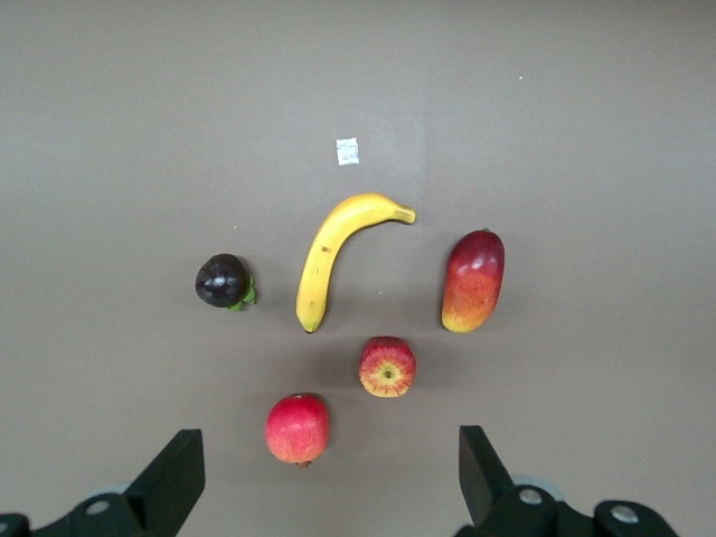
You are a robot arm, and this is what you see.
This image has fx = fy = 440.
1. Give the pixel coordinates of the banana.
column 336, row 251
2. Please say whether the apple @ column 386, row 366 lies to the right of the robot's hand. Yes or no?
Yes.
